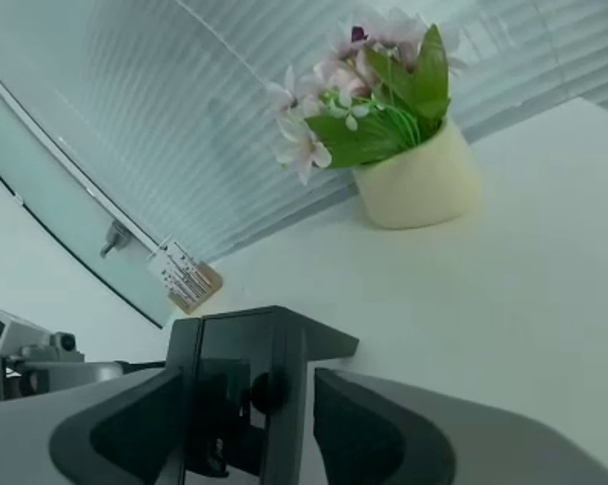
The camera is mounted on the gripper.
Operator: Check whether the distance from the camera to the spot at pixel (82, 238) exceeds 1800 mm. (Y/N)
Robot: N
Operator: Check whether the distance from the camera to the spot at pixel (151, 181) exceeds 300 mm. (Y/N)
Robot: Y
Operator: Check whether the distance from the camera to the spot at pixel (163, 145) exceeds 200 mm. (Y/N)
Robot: Y
